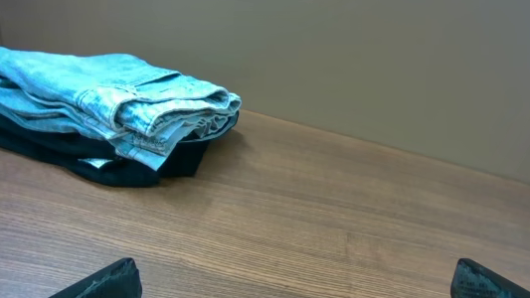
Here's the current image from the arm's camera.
Lateral offset direction of the dark garment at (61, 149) relative to the TCP: left or right?
Answer: left
I need the approach-axis distance from the fingertips to the dark garment.
Answer: 24.2 centimeters
